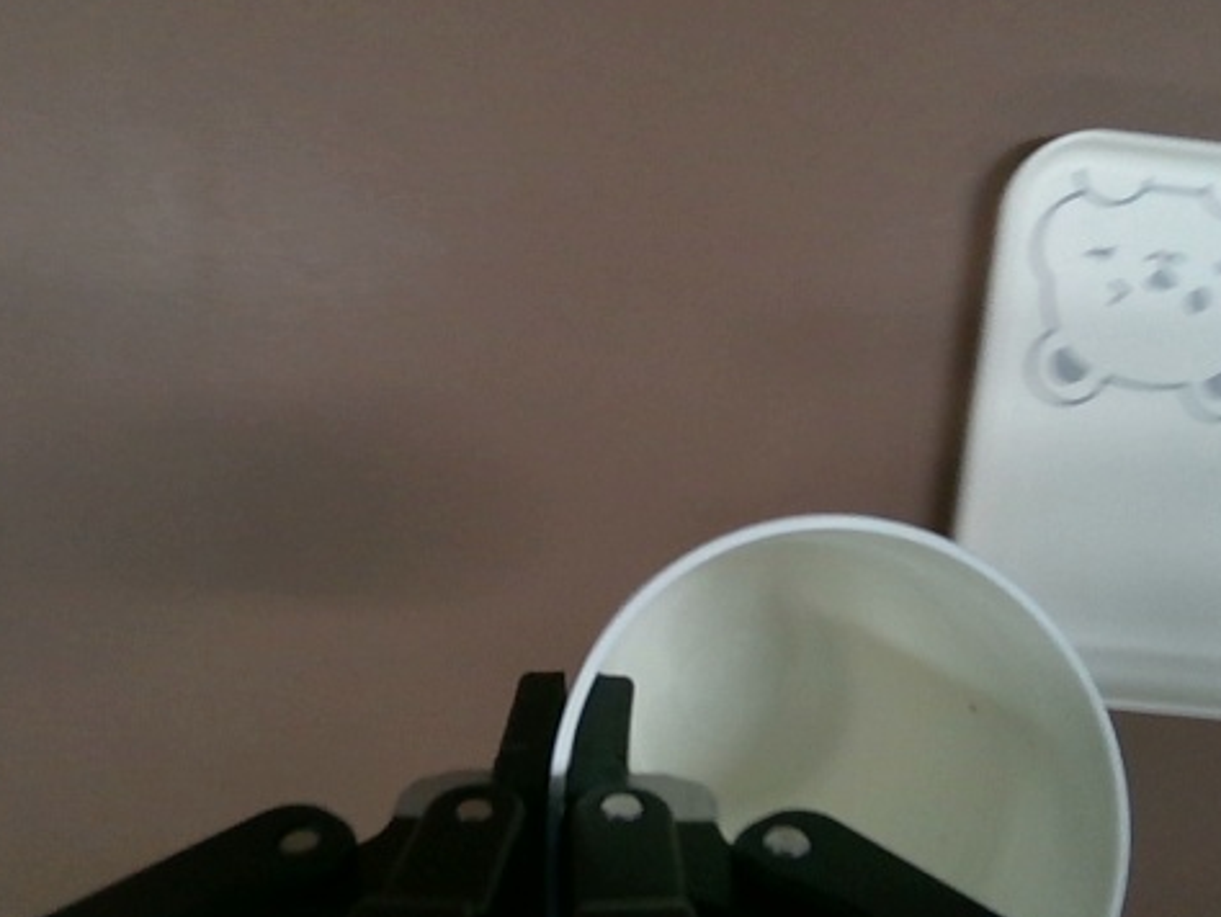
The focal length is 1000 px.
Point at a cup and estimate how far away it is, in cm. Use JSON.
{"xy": [846, 668], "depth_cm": 20.2}
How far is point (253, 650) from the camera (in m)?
0.401
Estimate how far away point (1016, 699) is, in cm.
16.2
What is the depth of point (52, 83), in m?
0.377
